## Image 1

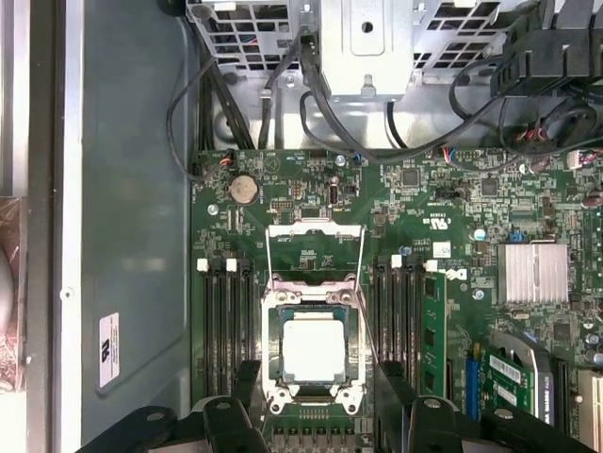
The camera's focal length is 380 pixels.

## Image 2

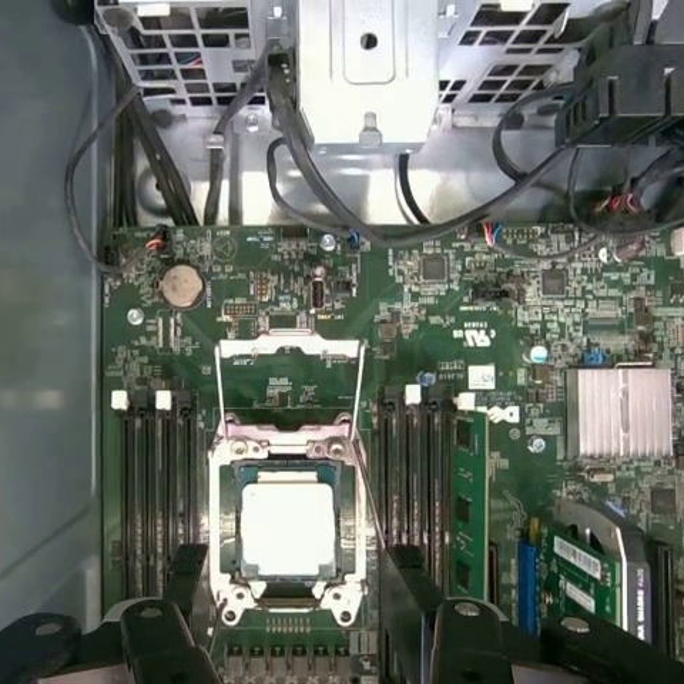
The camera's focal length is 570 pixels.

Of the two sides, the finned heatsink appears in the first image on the right.
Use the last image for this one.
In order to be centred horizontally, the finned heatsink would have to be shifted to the left.
